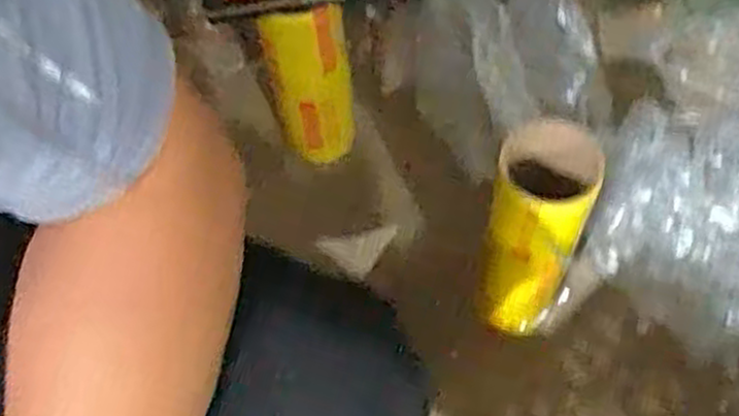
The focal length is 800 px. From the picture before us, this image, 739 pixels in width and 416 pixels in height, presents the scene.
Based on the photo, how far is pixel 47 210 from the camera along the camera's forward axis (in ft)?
1.086

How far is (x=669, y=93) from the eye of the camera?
1037 millimetres

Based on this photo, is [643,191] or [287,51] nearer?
[287,51]

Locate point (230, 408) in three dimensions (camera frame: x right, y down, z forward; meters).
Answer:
(-0.067, 0.096, 0.385)

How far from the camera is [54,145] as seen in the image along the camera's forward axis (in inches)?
11.80

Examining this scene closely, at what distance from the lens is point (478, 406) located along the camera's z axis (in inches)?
35.03

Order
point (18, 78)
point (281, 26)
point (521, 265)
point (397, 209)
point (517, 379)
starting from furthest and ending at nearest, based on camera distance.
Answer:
point (397, 209), point (517, 379), point (281, 26), point (521, 265), point (18, 78)

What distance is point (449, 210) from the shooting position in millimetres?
1004

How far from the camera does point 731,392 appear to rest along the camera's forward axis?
0.843m

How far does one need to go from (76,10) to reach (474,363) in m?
0.703

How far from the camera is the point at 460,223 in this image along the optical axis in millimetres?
994

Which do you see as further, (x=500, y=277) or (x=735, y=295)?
(x=735, y=295)

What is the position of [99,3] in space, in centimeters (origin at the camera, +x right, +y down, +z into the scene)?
(-10.1, -7.6, 30.3)

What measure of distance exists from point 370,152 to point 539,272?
1.283 ft

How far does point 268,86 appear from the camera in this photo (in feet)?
2.970

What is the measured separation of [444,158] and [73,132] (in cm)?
74.7

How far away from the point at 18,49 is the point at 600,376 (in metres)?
0.756

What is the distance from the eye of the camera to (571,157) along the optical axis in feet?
2.241

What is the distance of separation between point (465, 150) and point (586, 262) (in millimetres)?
208

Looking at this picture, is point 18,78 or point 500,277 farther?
point 500,277

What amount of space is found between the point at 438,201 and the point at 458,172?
0.044 metres

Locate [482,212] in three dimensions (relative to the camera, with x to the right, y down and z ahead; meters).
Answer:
(0.140, 0.005, 0.985)

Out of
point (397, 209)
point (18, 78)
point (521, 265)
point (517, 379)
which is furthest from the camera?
point (397, 209)
